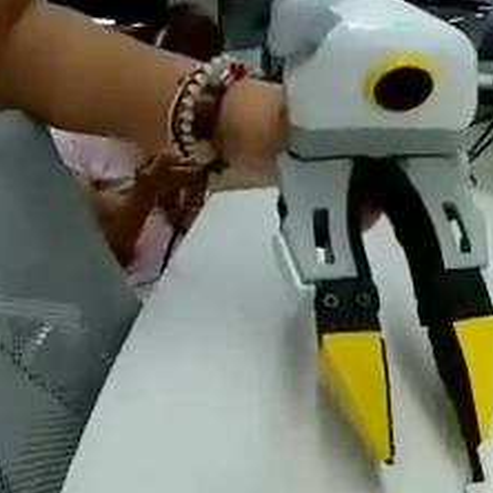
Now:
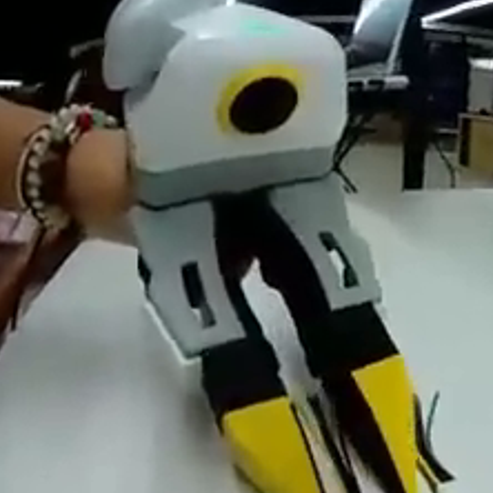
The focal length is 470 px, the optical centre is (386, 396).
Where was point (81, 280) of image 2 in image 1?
[223, 232]
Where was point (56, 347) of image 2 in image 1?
[216, 296]
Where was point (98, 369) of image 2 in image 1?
[270, 326]
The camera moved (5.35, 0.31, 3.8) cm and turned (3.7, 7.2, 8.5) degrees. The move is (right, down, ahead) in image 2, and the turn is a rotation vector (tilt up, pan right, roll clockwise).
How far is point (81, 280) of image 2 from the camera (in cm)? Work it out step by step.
In image 1: (223, 232)
Lens distortion: too large to triangulate
Estimated depth ≈ 34.6 cm
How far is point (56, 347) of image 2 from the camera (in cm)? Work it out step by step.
In image 1: (216, 296)
Lens distortion: too large to triangulate
Estimated depth ≈ 25.0 cm
